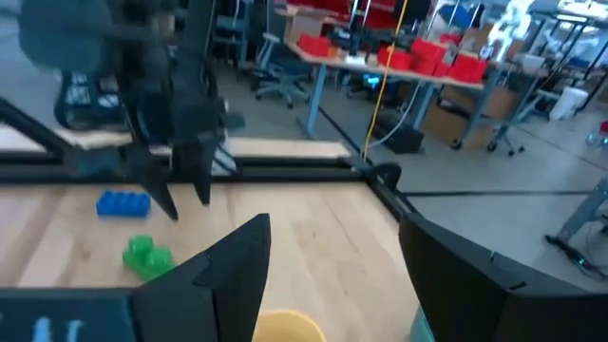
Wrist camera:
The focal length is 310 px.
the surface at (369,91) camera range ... 4.36 meters
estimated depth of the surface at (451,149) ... 3.35 meters
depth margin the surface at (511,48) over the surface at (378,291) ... 2.57 meters
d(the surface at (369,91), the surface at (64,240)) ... 4.34 meters
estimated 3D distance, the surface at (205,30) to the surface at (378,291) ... 0.46 meters
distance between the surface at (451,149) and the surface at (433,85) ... 0.78 meters
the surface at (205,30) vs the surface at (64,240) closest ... the surface at (64,240)
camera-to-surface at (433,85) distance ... 3.02 meters
